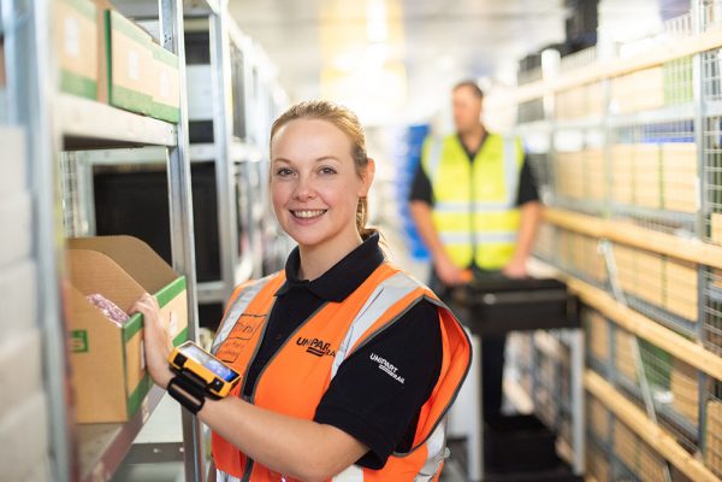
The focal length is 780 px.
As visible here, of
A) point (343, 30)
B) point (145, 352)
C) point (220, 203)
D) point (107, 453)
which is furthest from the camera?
point (343, 30)

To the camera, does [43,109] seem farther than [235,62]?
No

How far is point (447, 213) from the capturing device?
4918mm

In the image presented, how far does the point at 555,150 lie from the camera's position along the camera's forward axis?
16.6ft

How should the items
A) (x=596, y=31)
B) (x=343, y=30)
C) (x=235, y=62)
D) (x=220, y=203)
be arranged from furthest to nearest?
(x=343, y=30)
(x=596, y=31)
(x=235, y=62)
(x=220, y=203)

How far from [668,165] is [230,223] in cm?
175

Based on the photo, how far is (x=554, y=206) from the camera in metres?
5.14

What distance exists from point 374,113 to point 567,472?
9.03m

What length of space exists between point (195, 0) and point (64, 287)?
1738 mm

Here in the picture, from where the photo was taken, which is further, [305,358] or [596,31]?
[596,31]

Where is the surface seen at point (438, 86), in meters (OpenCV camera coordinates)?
(1.65, -3.29, 16.69)

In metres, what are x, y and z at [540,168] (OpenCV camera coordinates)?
(1.26, -0.51, 5.49)

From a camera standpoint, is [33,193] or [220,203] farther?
[220,203]

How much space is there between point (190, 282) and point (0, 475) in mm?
1030

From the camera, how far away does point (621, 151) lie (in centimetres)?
376

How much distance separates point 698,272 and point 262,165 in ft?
9.73

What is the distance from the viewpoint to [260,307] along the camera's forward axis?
205cm

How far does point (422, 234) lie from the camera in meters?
4.93

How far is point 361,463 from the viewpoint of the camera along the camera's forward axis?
1716 millimetres

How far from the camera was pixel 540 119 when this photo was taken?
542 cm

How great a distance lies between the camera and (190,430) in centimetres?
207

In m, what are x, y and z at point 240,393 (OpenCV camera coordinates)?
(-0.29, 0.37, 1.90)

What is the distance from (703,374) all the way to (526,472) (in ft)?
5.53
